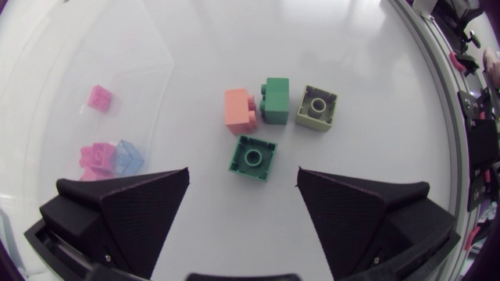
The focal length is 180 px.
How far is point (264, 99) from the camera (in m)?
0.158
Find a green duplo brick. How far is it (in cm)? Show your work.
Pixel: (275, 90)
Edge pixels: (260, 101), (288, 101)
Apparent span = 288 - 260 = 28 px
Real span ~ 2.3 cm
Depth = focal length * real span / apparent span = 180 * 2.3 / 28 = 14.8 cm
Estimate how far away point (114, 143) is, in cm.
19.0
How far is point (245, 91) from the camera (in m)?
0.145
